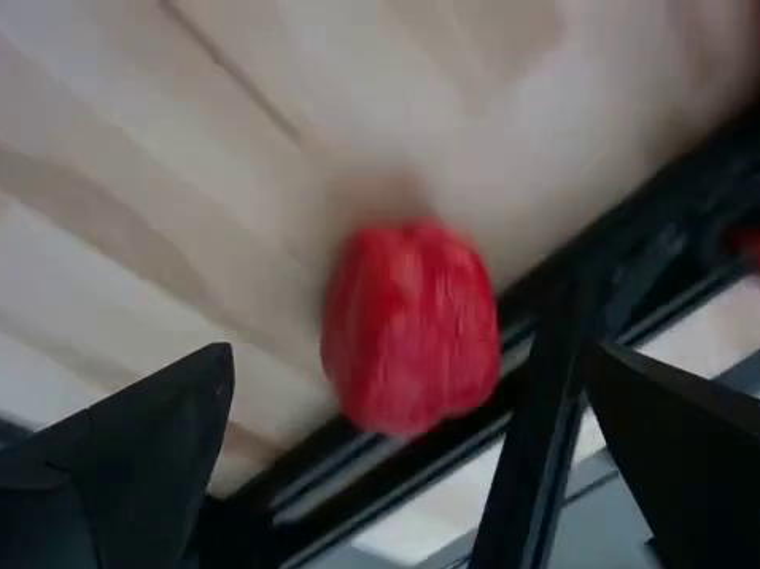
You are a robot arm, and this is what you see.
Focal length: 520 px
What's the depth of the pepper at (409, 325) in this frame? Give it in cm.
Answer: 18.8 cm or so.
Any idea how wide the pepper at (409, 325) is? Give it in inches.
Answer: Maybe 2.9 in.
